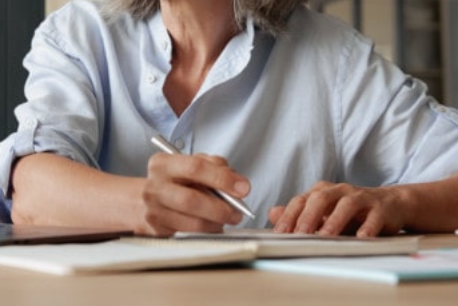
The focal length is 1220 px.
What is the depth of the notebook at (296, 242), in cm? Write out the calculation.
Edge pixels: (176, 239), (420, 239)
Actual size ≈ 21.1 cm
Apparent size = 420 − 176 = 244 px
Depth = focal length × actual size ÷ apparent size = 1220 × 21.1 ÷ 244 = 105.5 cm
